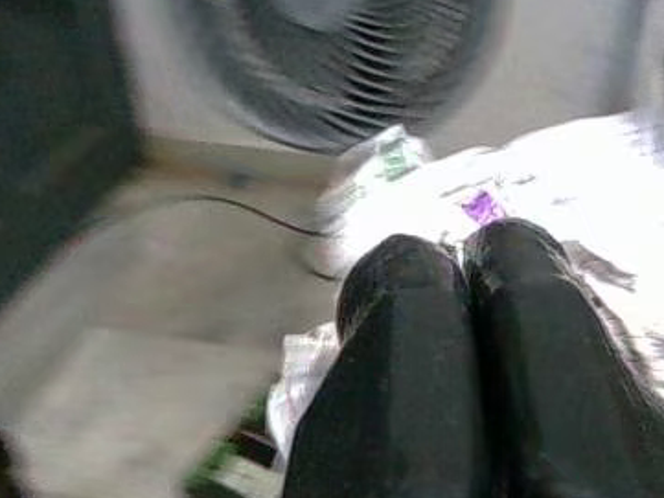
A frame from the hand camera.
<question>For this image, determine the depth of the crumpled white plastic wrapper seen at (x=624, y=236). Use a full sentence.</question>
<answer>From the viewpoint of this photo, the crumpled white plastic wrapper seen at (x=624, y=236) is 12.2 cm away.</answer>
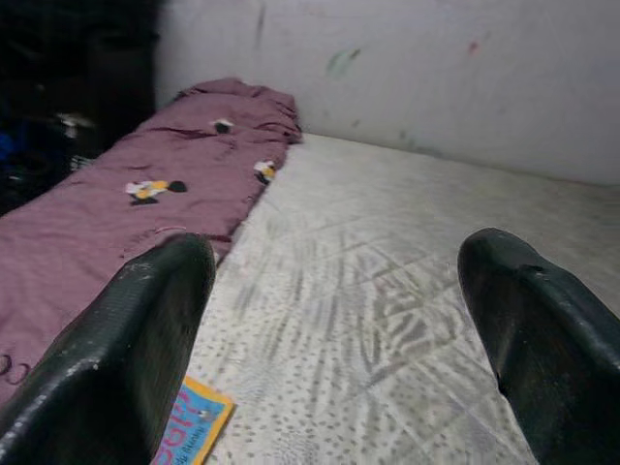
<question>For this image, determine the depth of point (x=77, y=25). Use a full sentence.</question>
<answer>From the viewpoint of this photo, point (x=77, y=25) is 101.3 cm away.</answer>
